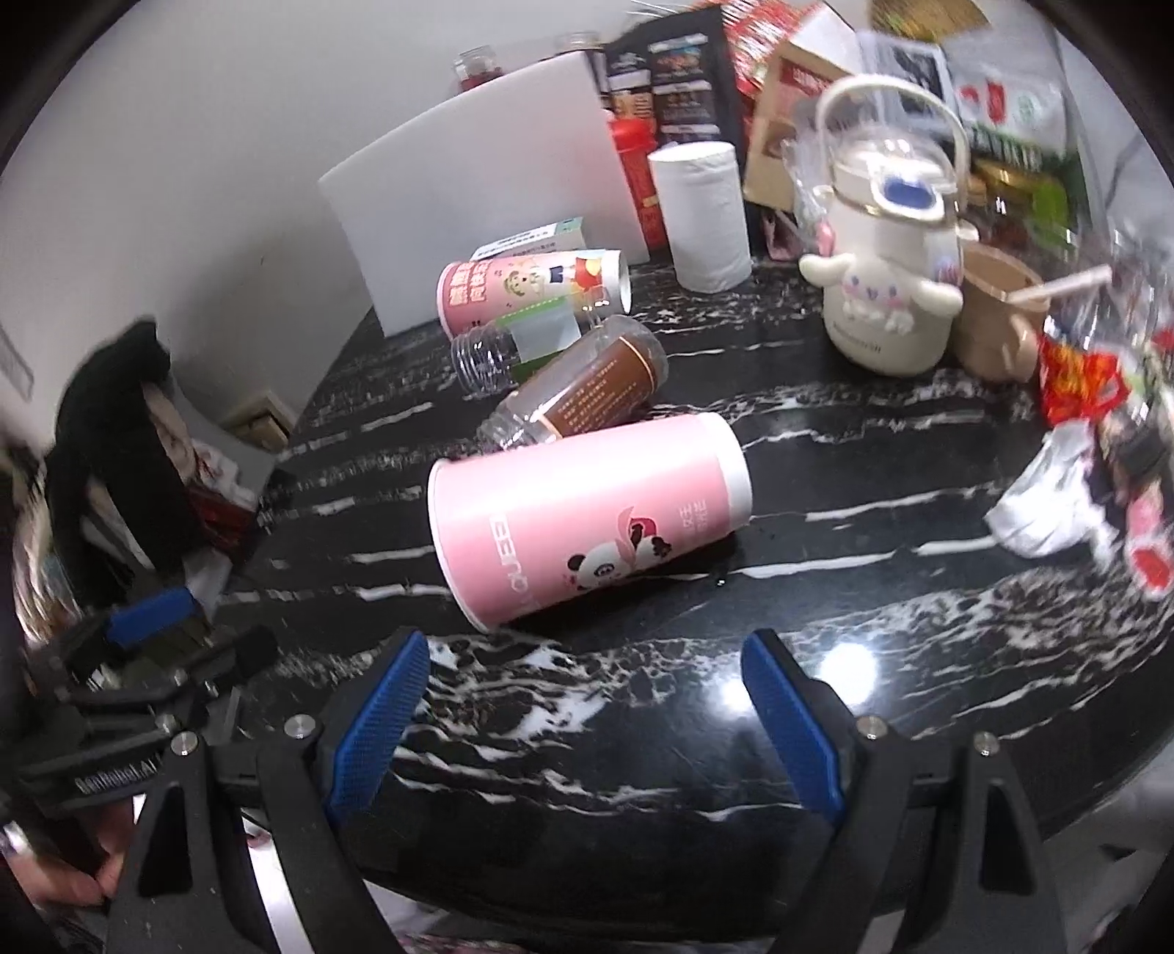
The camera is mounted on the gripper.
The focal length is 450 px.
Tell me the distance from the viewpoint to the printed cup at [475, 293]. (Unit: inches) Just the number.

14.0

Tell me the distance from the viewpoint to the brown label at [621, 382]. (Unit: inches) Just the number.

10.4

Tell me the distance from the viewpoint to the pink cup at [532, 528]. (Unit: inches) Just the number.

7.1

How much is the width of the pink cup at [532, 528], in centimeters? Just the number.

6.7

